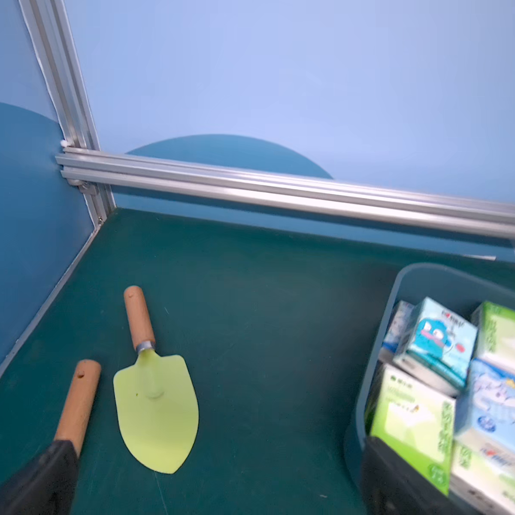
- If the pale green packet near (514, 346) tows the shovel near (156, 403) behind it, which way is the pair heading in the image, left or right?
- Right.
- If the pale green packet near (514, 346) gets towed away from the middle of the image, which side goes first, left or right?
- Right.
